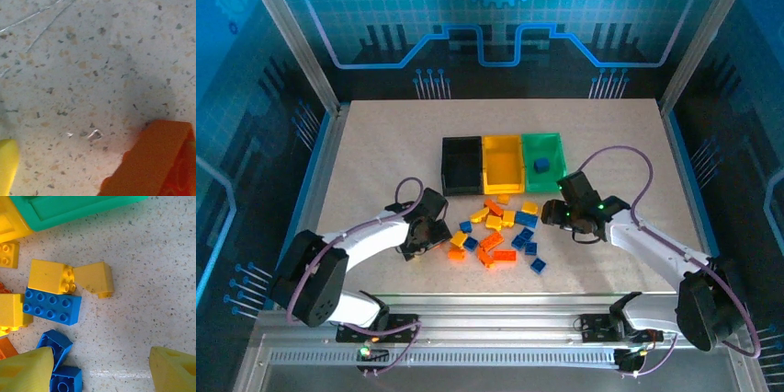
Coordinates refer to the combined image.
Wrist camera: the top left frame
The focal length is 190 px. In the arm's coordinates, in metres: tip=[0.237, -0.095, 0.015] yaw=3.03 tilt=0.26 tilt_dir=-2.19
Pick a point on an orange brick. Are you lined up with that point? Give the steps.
Orange brick: at (154, 158)
Spot straight below the gripper: (98, 149)
Error right in the image ≈ 0.020 m
Error up in the image ≈ 0.007 m (measured in the arm's xy plane; from this camera angle, the point appears below the landing spot)
Image right, in the arm's axes = (cos(yaw), sin(yaw)) = (cos(3.03), sin(3.03)) = (-0.994, 0.111)
Image up, in the arm's axes = (-sin(yaw), cos(yaw)) = (-0.111, -0.994)
Move = error right × image right + error up × image up = 0.020 × (-0.994, 0.111) + 0.007 × (-0.111, -0.994) = (-0.021, -0.005) m
New position = tip + move = (0.237, -0.095) + (-0.021, -0.005) = (0.216, -0.100) m
Distance to move = √((-0.021)² + (-0.005)²) = 0.022 m
Lined up (within 0.02 m)? 0.022 ≥ 0.02, so no
